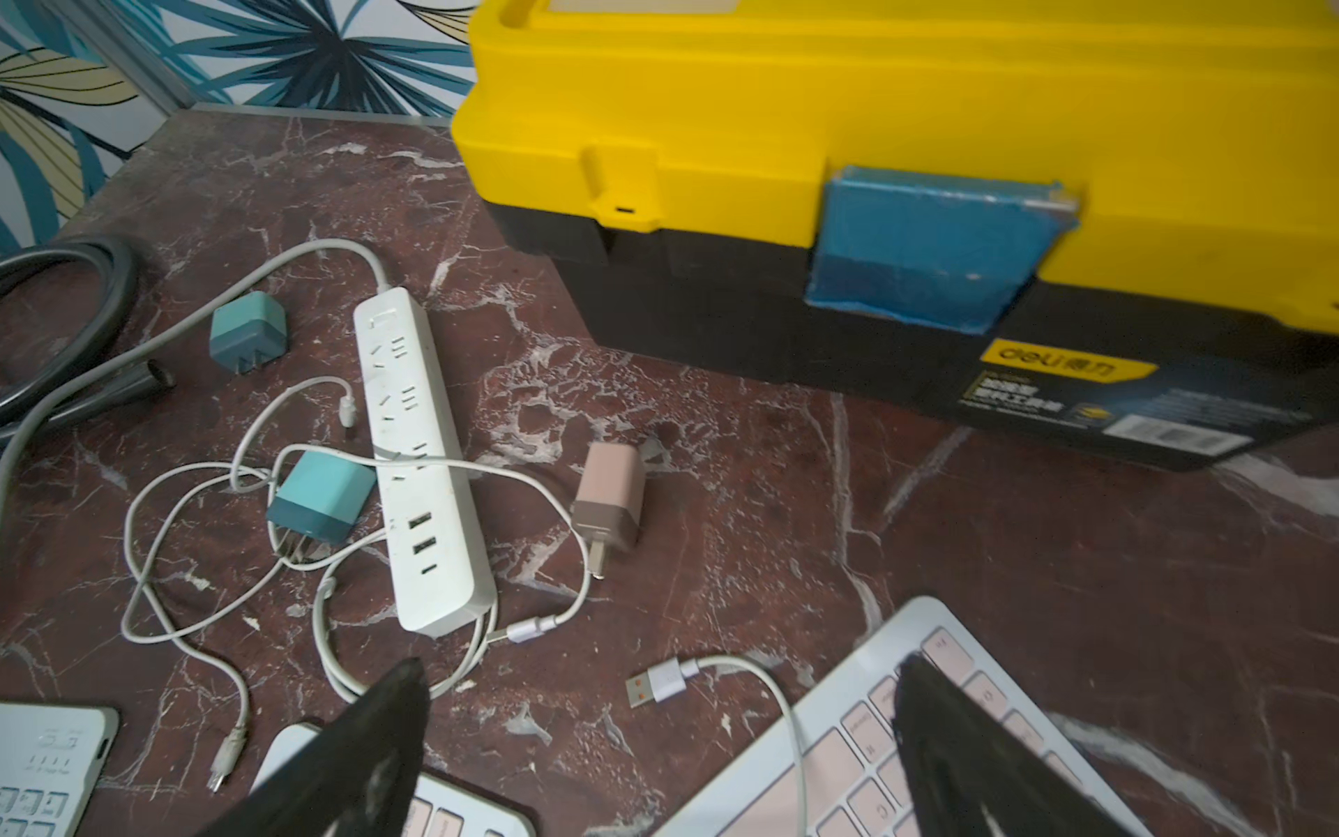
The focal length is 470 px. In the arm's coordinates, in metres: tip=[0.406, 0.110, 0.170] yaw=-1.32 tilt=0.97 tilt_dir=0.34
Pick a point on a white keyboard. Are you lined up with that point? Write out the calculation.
White keyboard: pixel (858, 794)
Going straight down, the gripper lands at: (698, 686)
Error right in the image ≈ 0.068 m
Error up in the image ≈ -0.037 m
Image right, in the arm's axes = (cos(yaw), sin(yaw)) = (cos(-1.32), sin(-1.32)) = (0.248, -0.969)
Image up, in the arm's axes = (-sin(yaw), cos(yaw)) = (0.969, 0.248)
Move = error right * image right + error up * image up = 0.068 * (0.248, -0.969) + (-0.037) * (0.969, 0.248) = (-0.019, -0.075) m
New position = tip + move = (0.406, 0.110) + (-0.019, -0.075) = (0.387, 0.035) m
Length of the move = sqrt((-0.019)^2 + (-0.075)^2) = 0.077 m
Lined up (within 0.02 m)? 0.077 >= 0.02, so no
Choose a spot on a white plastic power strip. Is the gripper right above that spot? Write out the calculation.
White plastic power strip: pixel (443, 585)
Going straight down, the gripper lands at: (698, 686)
Error right in the image ≈ -0.127 m
Error up in the image ≈ 0.041 m
Image right, in the arm's axes = (cos(yaw), sin(yaw)) = (cos(-1.32), sin(-1.32)) = (0.248, -0.969)
Image up, in the arm's axes = (-sin(yaw), cos(yaw)) = (0.969, 0.248)
Move = error right * image right + error up * image up = -0.127 * (0.248, -0.969) + 0.041 * (0.969, 0.248) = (0.008, 0.133) m
New position = tip + move = (0.406, 0.110) + (0.008, 0.133) = (0.414, 0.243) m
Length of the move = sqrt(0.008^2 + 0.133^2) = 0.133 m
Lined up (within 0.02 m)? 0.133 >= 0.02, so no
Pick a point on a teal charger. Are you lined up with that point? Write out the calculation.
Teal charger: pixel (328, 486)
Going straight down, the gripper lands at: (698, 686)
Error right in the image ≈ -0.216 m
Error up in the image ≈ 0.096 m
Image right, in the arm's axes = (cos(yaw), sin(yaw)) = (cos(-1.32), sin(-1.32)) = (0.248, -0.969)
Image up, in the arm's axes = (-sin(yaw), cos(yaw)) = (0.969, 0.248)
Move = error right * image right + error up * image up = -0.216 * (0.248, -0.969) + 0.096 * (0.969, 0.248) = (0.039, 0.233) m
New position = tip + move = (0.406, 0.110) + (0.039, 0.233) = (0.445, 0.343) m
Length of the move = sqrt(0.039^2 + 0.233^2) = 0.236 m
Lined up (within 0.02 m)? 0.236 >= 0.02, so no
